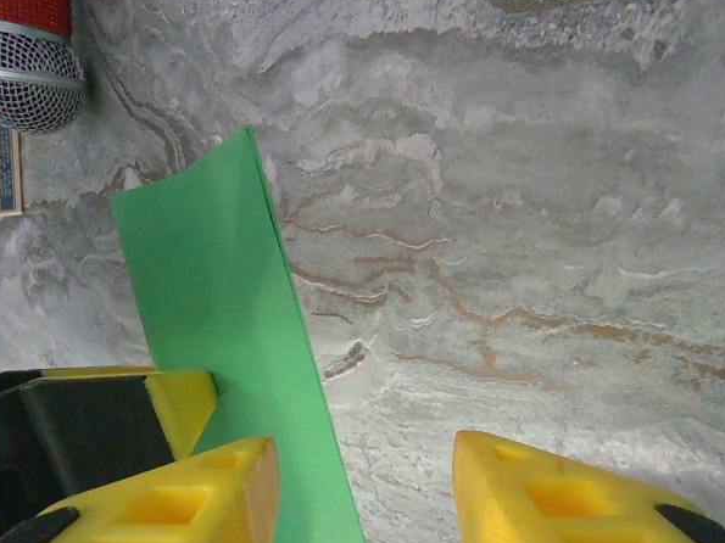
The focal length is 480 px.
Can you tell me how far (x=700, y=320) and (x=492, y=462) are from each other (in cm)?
5.4

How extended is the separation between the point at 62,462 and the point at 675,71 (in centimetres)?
19.3

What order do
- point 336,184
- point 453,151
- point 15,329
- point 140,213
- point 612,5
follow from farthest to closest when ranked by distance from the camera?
point 15,329 → point 140,213 → point 336,184 → point 453,151 → point 612,5

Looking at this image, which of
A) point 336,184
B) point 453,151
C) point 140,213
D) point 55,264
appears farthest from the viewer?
point 55,264

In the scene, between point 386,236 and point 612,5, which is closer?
point 612,5

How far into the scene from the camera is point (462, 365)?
132 mm

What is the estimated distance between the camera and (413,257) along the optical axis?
0.445ft

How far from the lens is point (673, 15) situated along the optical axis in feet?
0.292

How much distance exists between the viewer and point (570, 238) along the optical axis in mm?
108

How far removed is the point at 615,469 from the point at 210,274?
16.2cm

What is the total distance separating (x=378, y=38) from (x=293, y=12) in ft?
0.118

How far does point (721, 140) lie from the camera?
8.8cm

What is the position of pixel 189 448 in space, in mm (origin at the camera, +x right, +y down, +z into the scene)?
(-65, 66, 176)

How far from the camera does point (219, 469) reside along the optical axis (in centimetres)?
7.6

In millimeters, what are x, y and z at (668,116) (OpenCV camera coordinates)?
(60, -30, 92)

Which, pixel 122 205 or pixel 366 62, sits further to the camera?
pixel 122 205

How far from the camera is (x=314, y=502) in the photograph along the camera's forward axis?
184 millimetres

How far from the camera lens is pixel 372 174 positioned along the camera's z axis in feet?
0.460

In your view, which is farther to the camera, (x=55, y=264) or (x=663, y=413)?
(x=55, y=264)

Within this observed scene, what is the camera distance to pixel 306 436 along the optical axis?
0.181 meters

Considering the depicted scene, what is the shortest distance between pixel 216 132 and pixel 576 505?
16.9 centimetres

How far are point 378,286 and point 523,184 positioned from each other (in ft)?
0.175

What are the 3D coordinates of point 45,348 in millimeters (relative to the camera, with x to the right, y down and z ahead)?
(-252, 61, 373)
